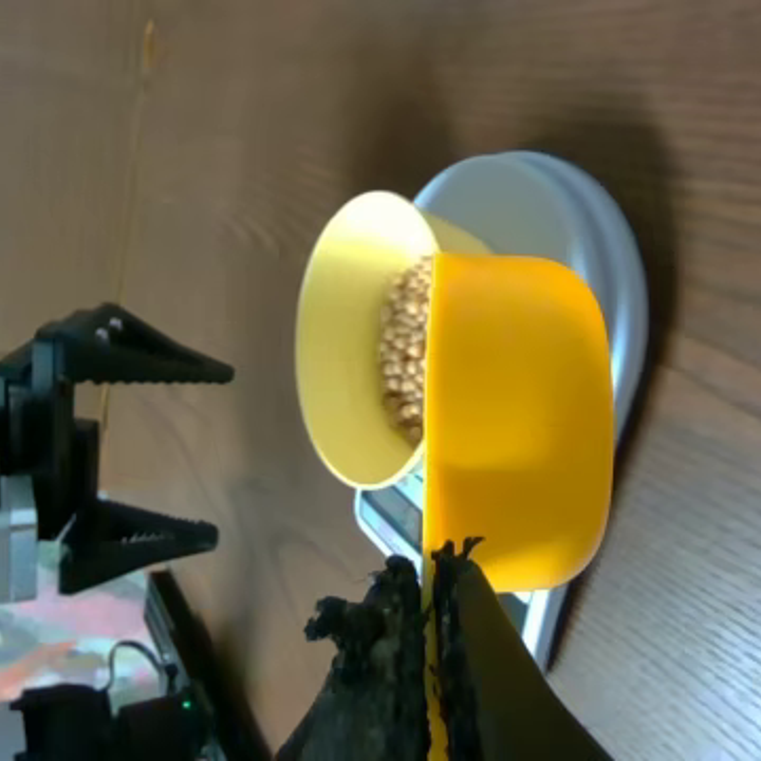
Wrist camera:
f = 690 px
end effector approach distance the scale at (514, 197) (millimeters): 207
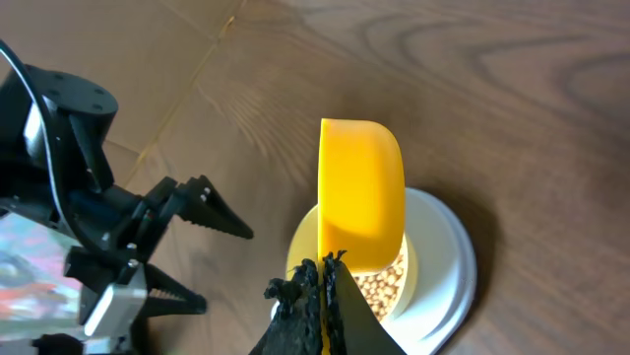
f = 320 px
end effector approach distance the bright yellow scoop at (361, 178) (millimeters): 34
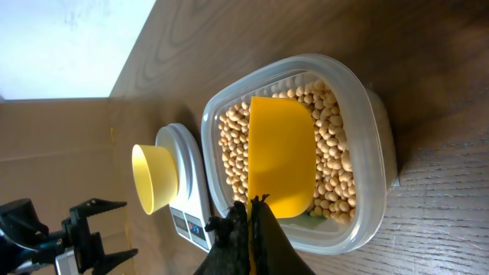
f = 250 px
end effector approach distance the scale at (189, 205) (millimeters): 263
